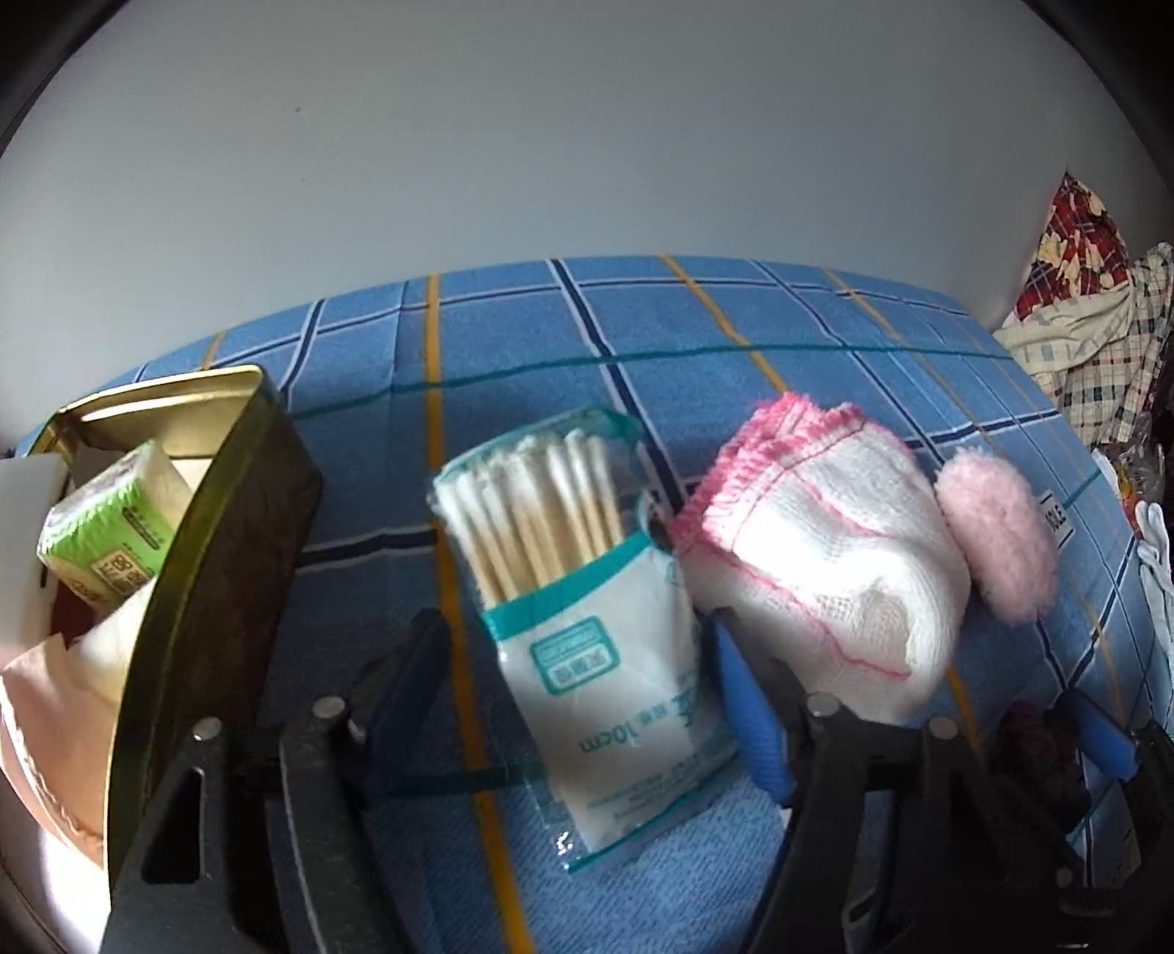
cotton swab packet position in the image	[588, 624]
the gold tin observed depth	0.092 meters
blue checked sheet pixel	[514, 353]
